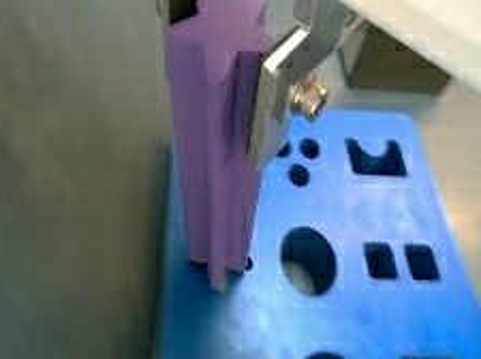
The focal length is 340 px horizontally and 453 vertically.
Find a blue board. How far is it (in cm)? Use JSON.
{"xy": [360, 325], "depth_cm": 23.2}
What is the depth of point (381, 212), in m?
0.27
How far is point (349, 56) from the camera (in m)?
0.42
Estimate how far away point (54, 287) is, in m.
0.21
